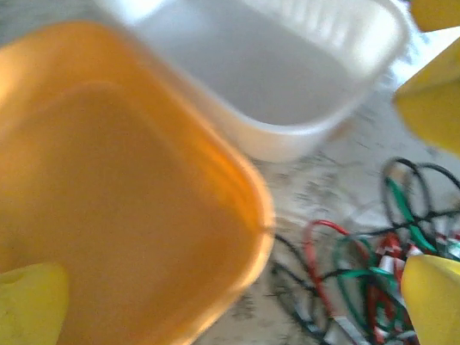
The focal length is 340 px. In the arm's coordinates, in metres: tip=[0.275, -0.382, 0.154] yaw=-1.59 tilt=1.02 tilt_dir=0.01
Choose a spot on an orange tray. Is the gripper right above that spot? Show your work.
Orange tray: at (86, 168)
Where the gripper would land: (244, 324)
Offset right in the picture ≈ -0.121 m
Offset up in the picture ≈ 0.111 m
Picture right, in the arm's axes = (cos(yaw), sin(yaw)) = (cos(-1.59), sin(-1.59)) = (-0.019, -1.000)
Picture up, in the arm's axes = (-sin(yaw), cos(yaw)) = (1.000, -0.019)
Move = offset right · picture right + offset up · picture up = -0.121 · (-0.019, -1.000) + 0.111 · (1.000, -0.019) = (0.113, 0.119) m
Goal = tip + move = (0.275, -0.382) + (0.113, 0.119) = (0.388, -0.263) m
Distance to move = √(0.113² + 0.119²) = 0.164 m
Lined up (within 0.02 m)? 0.164 ≥ 0.02, so no
